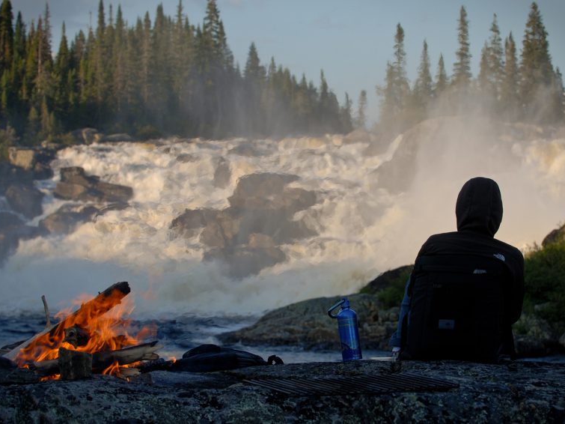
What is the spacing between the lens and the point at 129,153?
52441 mm

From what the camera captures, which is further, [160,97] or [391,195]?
[160,97]

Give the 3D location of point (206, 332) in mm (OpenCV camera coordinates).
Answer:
(-2272, 3610, 22021)

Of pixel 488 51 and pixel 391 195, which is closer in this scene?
pixel 391 195

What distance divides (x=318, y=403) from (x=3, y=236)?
4193cm

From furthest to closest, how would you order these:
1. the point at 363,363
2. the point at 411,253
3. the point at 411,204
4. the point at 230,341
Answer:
the point at 411,204 → the point at 411,253 → the point at 230,341 → the point at 363,363

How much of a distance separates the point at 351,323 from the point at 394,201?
34247 mm

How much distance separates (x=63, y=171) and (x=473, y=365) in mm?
47561

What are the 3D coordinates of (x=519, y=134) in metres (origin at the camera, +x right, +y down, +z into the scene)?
(14.88, -4.86, 45.78)

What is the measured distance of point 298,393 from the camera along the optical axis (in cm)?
364

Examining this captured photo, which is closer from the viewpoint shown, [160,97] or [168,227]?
[168,227]

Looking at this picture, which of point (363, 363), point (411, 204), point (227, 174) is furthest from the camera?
point (227, 174)

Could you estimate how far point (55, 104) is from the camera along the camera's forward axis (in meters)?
65.0

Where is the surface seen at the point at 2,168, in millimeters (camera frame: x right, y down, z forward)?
(-18928, -2910, 49667)

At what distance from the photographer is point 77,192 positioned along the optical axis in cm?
4712

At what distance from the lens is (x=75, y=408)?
3.44 metres

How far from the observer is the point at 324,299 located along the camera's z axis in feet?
66.7

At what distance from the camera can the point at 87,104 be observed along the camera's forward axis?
68.0 m

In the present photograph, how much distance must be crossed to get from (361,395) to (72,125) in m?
64.4

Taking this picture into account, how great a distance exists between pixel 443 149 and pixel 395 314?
28585 mm

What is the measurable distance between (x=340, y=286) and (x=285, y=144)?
31298mm

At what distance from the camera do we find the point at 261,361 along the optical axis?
709cm

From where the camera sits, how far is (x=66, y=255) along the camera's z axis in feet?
130
